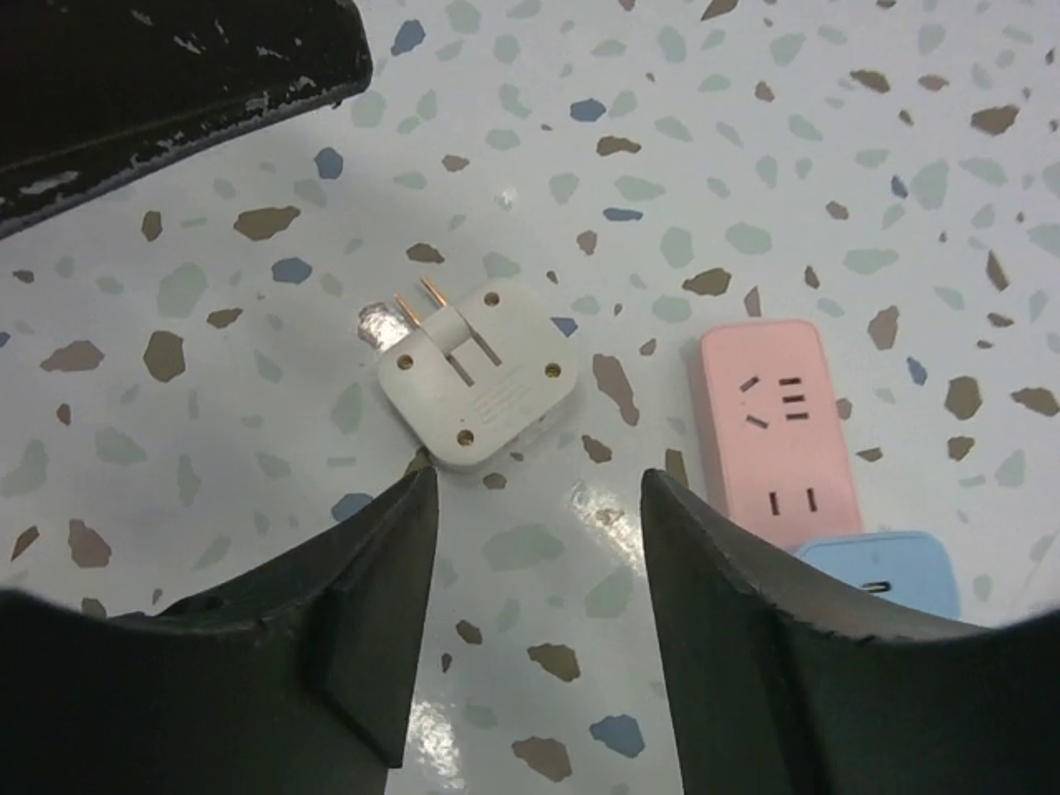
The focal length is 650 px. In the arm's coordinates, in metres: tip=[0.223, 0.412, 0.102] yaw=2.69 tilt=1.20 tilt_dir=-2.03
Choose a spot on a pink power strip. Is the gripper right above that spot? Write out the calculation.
Pink power strip: at (774, 448)
Spot straight below the gripper: (533, 536)
Error right in the picture ≈ 0.081 m
Error up in the picture ≈ 0.026 m
Picture right, in the arm's axes = (cos(yaw), sin(yaw)) = (cos(2.69), sin(2.69)) = (-0.900, 0.436)
Picture up, in the arm's axes = (-sin(yaw), cos(yaw)) = (-0.436, -0.900)
Move = error right × picture right + error up × picture up = 0.081 × (-0.900, 0.436) + 0.026 × (-0.436, -0.900) = (-0.084, 0.012) m
New position = tip + move = (0.223, 0.412) + (-0.084, 0.012) = (0.139, 0.424) m
Length of the move = √((-0.084)² + 0.012²) = 0.085 m
Lined up (within 0.02 m)? 0.085 ≥ 0.02, so no
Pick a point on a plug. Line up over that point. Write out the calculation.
Plug: at (484, 371)
Spot straight below the gripper: (533, 536)
Error right in the picture ≈ -0.018 m
Error up in the picture ≈ 0.057 m
Picture right, in the arm's axes = (cos(yaw), sin(yaw)) = (cos(2.69), sin(2.69)) = (-0.900, 0.436)
Picture up, in the arm's axes = (-sin(yaw), cos(yaw)) = (-0.436, -0.900)
Move = error right × picture right + error up × picture up = -0.018 × (-0.900, 0.436) + 0.057 × (-0.436, -0.900) = (-0.009, -0.059) m
New position = tip + move = (0.223, 0.412) + (-0.009, -0.059) = (0.214, 0.353) m
Length of the move = √((-0.009)² + (-0.059)²) = 0.060 m
Lined up already (within 0.02 m)? 0.060 ≥ 0.02, so no
